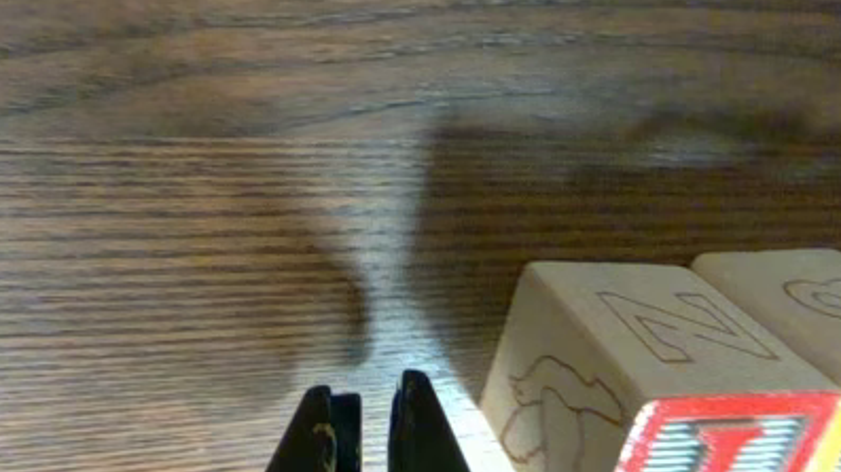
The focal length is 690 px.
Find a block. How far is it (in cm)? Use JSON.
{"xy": [655, 407], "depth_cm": 7.7}
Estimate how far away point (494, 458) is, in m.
0.119
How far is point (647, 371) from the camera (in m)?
0.081
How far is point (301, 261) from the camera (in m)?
0.094
